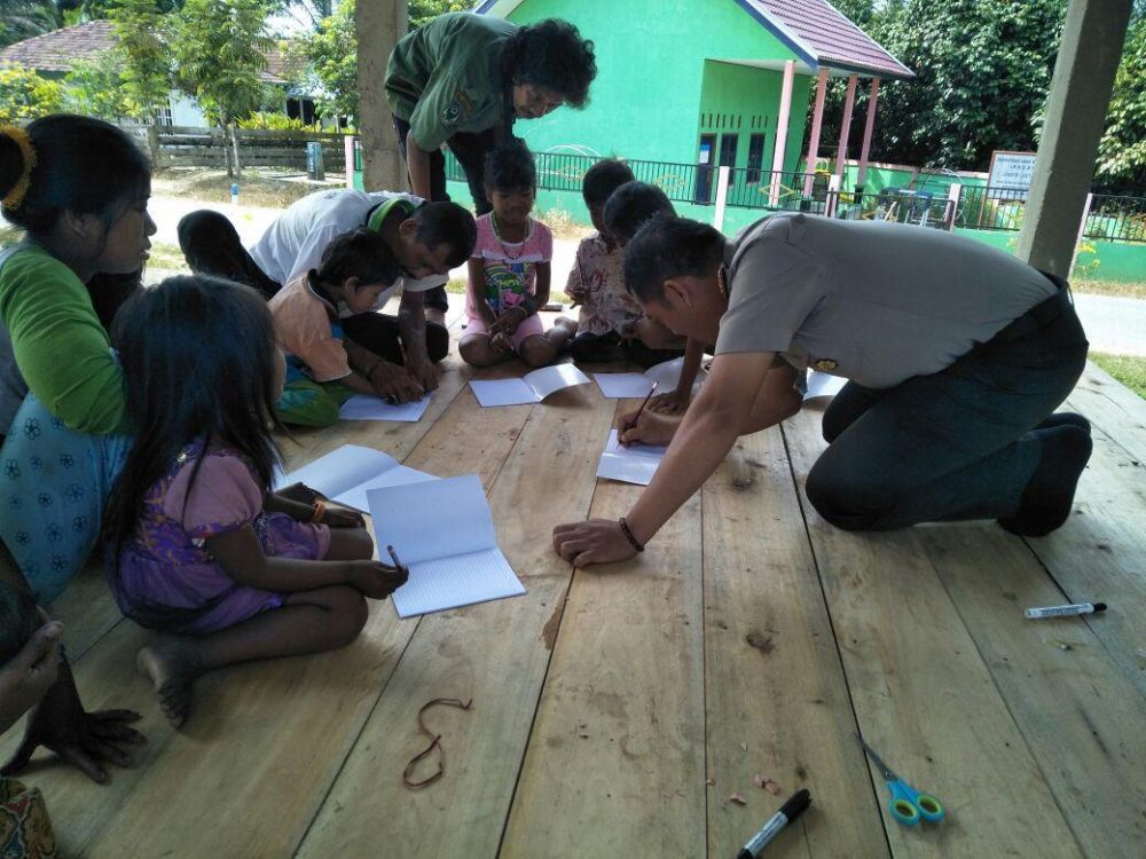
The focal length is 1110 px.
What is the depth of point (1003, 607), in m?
1.840
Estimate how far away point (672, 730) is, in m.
1.496
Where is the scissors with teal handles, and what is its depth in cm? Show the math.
Pixel: (905, 795)
Endpoints: (856, 734), (932, 822)
Size in the image = √((932 - 856)² + (822 - 734)²) = 116 px
Physical size ≈ 14.5 cm
Depth = focal length · physical size / size in the image = 1110 · 14.5 / 116 = 138.8 cm
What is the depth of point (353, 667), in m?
1.596
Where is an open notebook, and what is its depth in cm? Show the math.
Pixel: (353, 474)
Endpoints: (275, 480), (437, 478)
Size in the image = √((437 - 275)² + (480 - 478)²) = 162 px
Physical size ≈ 31.5 cm
Depth = focal length · physical size / size in the image = 1110 · 31.5 / 162 = 215.8 cm
